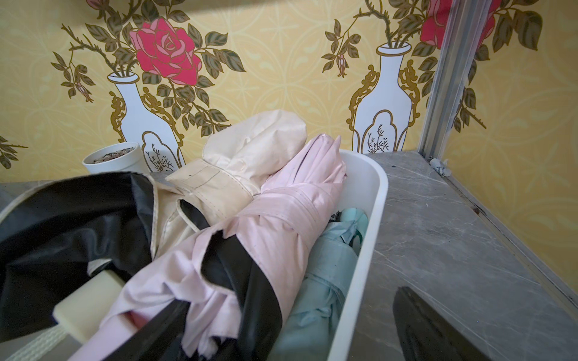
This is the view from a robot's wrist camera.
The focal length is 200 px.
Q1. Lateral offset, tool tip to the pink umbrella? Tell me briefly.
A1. 1.6 centimeters to the left or so.

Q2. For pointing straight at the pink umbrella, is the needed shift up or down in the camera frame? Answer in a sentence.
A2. Move up in the image.

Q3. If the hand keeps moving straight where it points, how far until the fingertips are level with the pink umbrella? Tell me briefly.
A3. Still 2.6 centimeters.

